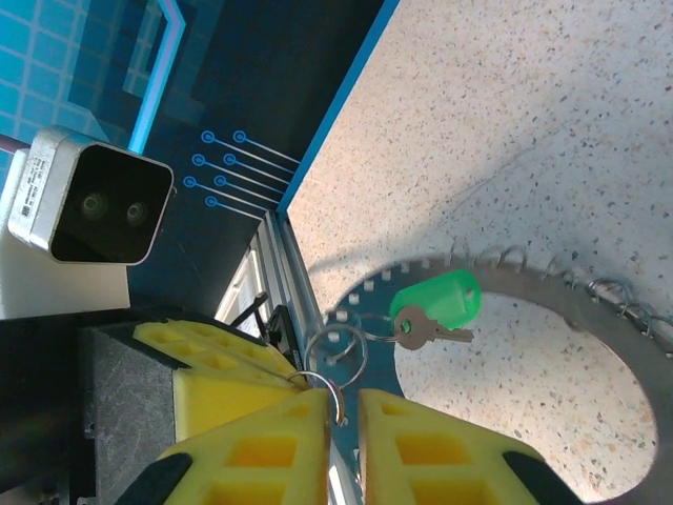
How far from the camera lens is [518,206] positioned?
242mm

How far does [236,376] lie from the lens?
0.122 meters

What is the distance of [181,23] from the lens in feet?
1.597

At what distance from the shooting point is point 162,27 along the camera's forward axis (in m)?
0.485

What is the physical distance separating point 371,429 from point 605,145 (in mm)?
207

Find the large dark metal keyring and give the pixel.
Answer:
[557, 286]

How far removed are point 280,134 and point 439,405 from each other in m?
0.459

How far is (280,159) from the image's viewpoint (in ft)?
2.015

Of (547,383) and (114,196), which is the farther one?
(547,383)

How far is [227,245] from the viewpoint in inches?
26.41

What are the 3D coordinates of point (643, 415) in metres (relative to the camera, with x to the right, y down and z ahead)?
(0.121, 0.063, 0.161)

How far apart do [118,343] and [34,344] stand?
0.028 m

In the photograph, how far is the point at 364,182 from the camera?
0.412 metres

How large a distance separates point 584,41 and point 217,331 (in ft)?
0.838

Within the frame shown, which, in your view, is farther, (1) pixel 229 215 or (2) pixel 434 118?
(1) pixel 229 215

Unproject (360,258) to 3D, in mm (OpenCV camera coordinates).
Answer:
(20, 1, 376)

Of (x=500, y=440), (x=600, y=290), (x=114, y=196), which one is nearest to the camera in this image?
(x=500, y=440)

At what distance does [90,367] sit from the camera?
128 millimetres
